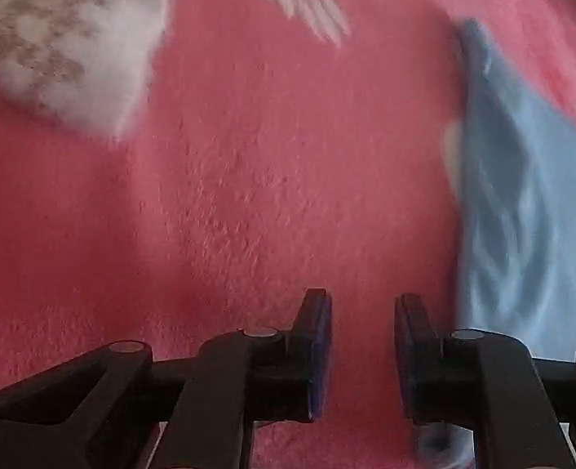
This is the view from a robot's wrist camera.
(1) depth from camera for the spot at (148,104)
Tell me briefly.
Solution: Maybe 18.2 cm.
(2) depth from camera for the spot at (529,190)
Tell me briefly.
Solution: Maybe 29.5 cm.
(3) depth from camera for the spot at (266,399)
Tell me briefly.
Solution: Maybe 9.7 cm.
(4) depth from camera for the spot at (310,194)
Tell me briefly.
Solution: Maybe 21.2 cm.
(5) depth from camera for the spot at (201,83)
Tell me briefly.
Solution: Maybe 20.0 cm.
